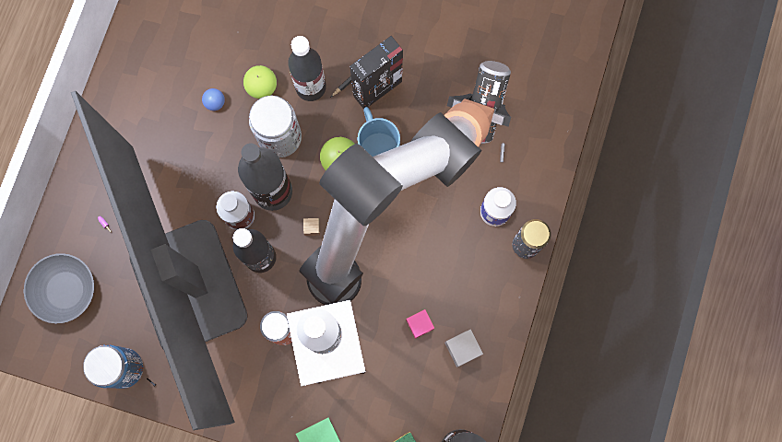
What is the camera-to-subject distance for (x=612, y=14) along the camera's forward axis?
1.928 m

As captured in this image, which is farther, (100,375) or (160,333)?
(100,375)

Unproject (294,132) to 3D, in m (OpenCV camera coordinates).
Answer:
(-0.176, -0.163, 1.781)

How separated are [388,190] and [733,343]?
1791 millimetres

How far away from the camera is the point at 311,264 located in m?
1.688

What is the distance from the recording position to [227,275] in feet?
5.986

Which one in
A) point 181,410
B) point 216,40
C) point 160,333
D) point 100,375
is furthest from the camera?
point 216,40

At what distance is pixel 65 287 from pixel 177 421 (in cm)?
33.0

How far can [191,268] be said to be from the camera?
5.690 feet

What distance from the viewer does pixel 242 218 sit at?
1766 millimetres

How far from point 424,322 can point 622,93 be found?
1.286 meters

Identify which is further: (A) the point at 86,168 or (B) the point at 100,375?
(A) the point at 86,168

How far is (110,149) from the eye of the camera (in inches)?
61.64

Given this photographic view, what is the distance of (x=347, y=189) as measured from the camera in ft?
4.228

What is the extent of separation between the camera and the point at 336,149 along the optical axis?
5.931ft

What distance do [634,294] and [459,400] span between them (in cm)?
37.8

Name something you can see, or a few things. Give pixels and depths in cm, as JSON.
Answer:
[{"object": "bottle", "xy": [306, 70], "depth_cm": 174.1}, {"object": "mug", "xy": [378, 134], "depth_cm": 188.0}]

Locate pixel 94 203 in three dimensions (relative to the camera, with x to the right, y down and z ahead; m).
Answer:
(-0.566, -0.033, 1.859)
